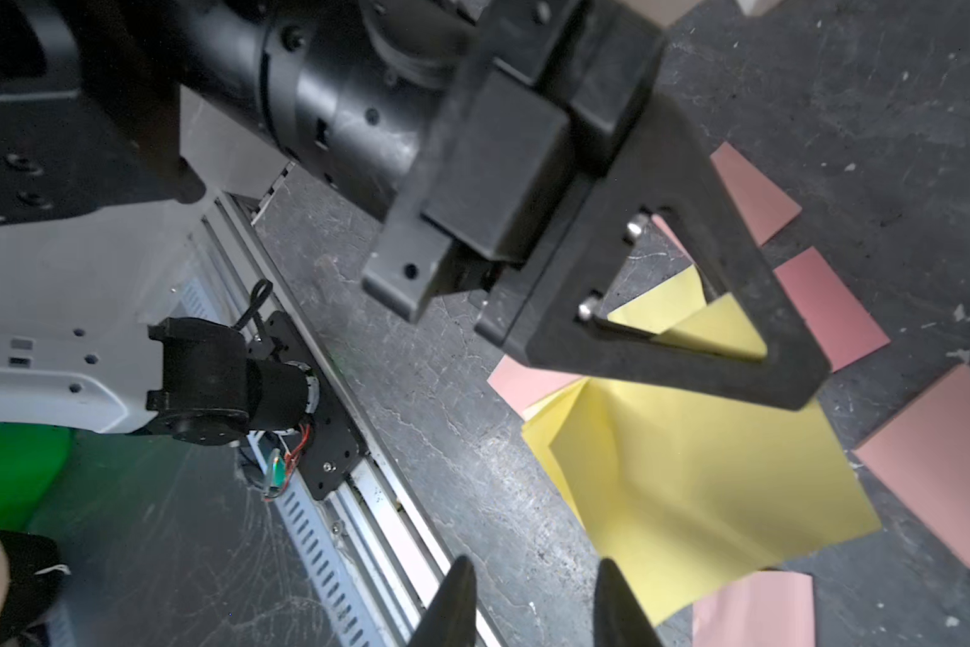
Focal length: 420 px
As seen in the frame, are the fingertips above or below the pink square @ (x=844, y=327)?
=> below
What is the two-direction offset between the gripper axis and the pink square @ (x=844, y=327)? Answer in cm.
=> right: 20.1 centimeters, down: 3.3 centimeters
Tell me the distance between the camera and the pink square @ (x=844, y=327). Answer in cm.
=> about 28.1 centimeters
